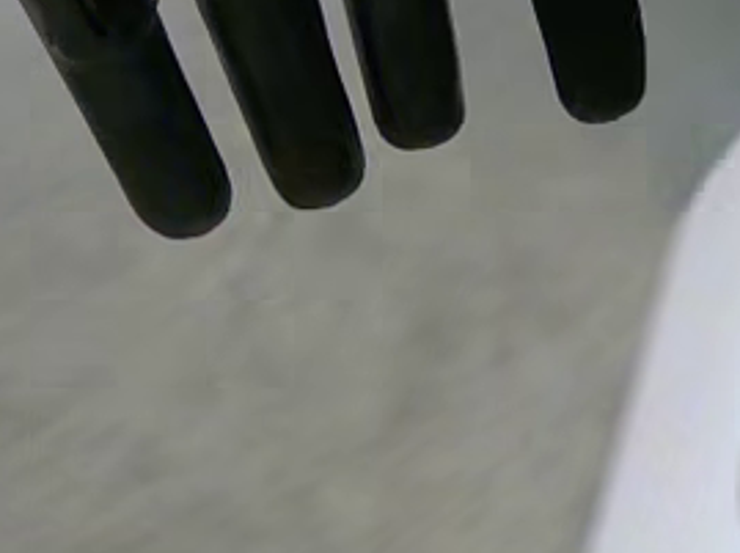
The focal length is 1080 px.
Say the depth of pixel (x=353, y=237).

0.832 m

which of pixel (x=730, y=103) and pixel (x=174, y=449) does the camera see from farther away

pixel (x=730, y=103)

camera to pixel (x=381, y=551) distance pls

0.697 m

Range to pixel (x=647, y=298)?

0.882 m

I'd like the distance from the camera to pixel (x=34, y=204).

0.773 m

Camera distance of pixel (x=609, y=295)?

0.873 m

